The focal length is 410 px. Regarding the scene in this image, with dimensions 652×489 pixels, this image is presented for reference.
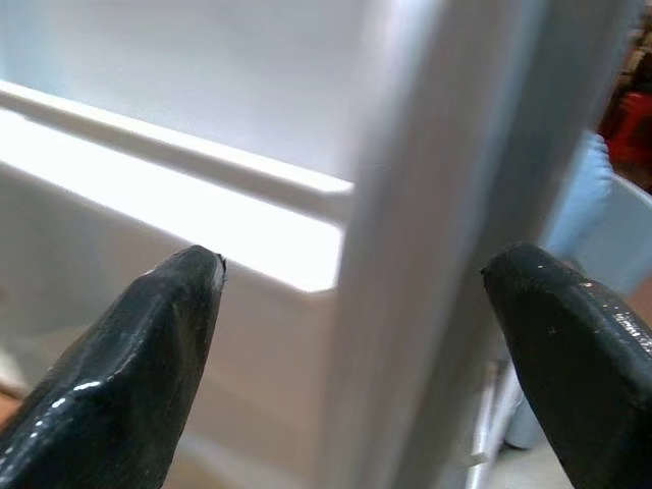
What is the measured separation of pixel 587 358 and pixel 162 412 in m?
0.07

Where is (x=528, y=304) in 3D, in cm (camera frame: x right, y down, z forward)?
(4.0, 1.3, 8.2)

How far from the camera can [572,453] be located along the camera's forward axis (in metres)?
0.07

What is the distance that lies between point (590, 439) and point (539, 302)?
0.02m

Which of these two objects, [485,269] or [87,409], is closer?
[87,409]

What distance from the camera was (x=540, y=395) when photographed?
0.260 feet

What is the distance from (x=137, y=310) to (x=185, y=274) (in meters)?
0.01

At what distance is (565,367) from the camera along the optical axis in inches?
2.81

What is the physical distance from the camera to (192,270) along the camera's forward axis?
0.08 metres

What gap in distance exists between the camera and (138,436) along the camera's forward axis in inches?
2.47

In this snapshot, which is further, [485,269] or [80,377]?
[485,269]

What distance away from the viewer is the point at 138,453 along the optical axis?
6.4 centimetres

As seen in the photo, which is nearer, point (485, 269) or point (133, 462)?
point (133, 462)

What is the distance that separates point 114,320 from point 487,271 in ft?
0.27

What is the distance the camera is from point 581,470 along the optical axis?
0.07 metres

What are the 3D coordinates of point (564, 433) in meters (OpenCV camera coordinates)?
(0.043, 0.034, 0.073)

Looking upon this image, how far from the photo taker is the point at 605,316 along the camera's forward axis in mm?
66

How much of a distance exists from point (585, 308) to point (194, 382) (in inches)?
2.93

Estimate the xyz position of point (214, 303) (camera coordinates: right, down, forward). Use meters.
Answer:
(-0.025, 0.014, 0.093)

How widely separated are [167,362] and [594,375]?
6.9cm

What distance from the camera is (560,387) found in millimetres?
73
